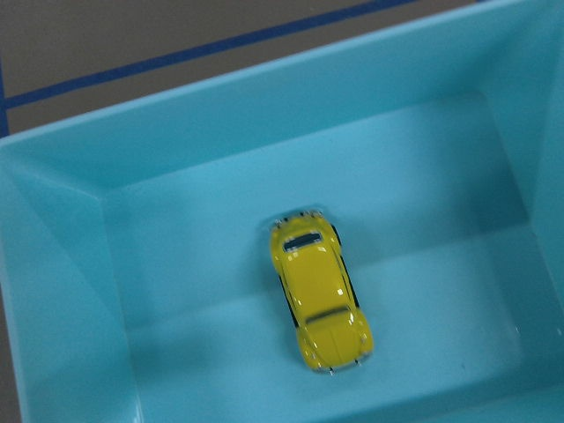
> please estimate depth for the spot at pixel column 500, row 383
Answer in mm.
271 mm
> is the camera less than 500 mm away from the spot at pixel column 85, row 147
yes
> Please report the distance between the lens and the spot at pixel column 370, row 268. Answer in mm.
292 mm
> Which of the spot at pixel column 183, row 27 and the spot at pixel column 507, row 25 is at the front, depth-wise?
the spot at pixel column 507, row 25
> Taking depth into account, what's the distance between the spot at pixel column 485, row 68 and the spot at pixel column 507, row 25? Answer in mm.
49 mm
